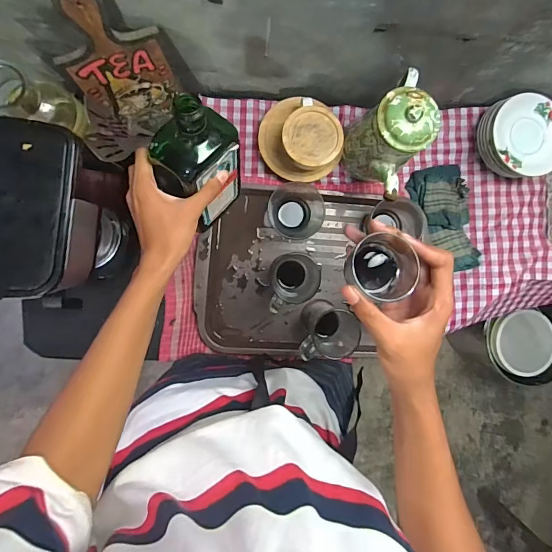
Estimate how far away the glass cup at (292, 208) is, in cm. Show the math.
Endpoints: (266, 211), (325, 211)
True span ≈ 10.5 cm
Apparent span = 325 - 266 = 59 px
Focal length ≈ 380 px
Depth = focal length * true span / apparent span = 380 * 10.5 / 59 = 67.6 cm
